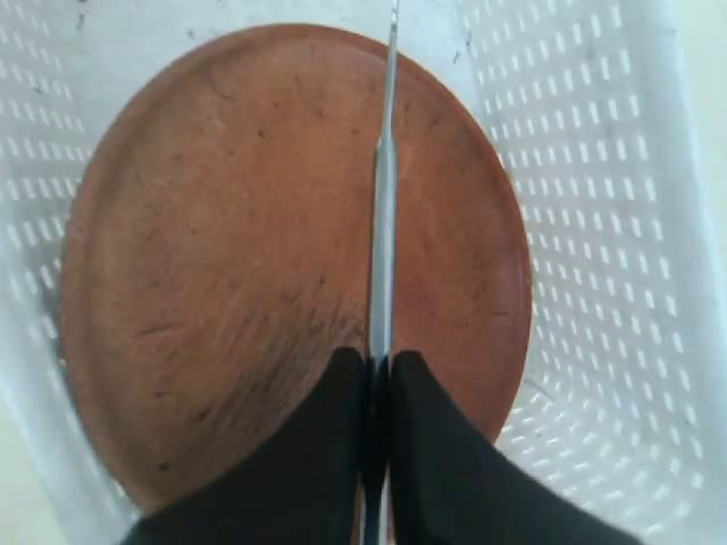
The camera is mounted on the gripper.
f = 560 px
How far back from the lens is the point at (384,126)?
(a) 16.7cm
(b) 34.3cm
(a)

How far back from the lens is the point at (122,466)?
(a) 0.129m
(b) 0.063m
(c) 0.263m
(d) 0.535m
(a)

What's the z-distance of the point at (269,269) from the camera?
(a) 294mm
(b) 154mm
(b)

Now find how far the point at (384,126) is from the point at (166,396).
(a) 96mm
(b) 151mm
(a)

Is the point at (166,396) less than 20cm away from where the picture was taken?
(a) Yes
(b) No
(a)

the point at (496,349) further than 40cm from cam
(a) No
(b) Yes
(a)

